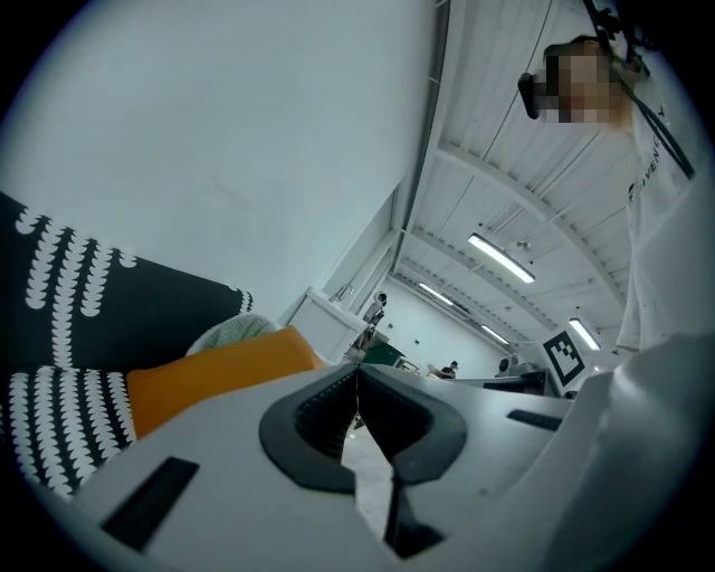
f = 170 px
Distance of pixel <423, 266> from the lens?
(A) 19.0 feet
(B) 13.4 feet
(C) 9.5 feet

B

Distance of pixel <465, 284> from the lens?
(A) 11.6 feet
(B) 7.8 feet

A

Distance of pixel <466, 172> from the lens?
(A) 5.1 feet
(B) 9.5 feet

A

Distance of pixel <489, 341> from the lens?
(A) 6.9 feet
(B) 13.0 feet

B

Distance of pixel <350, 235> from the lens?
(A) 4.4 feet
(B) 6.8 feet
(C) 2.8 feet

A

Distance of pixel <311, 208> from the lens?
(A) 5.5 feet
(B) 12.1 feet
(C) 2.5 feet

C

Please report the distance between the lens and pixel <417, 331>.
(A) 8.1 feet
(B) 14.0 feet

B

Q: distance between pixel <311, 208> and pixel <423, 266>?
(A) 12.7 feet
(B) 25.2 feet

A

